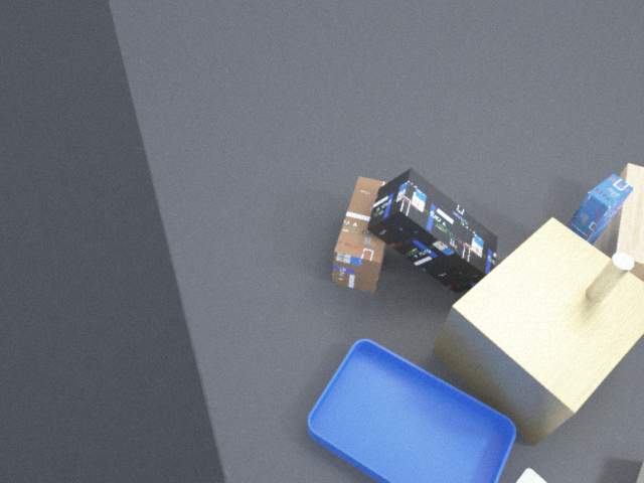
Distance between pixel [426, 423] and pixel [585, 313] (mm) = 143
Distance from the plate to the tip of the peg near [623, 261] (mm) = 45
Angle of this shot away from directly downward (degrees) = 35
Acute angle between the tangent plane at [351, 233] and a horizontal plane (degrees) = 0
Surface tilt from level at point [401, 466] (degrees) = 0
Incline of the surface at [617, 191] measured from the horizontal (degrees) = 1
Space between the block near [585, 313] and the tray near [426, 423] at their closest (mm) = 5
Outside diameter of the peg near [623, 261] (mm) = 14
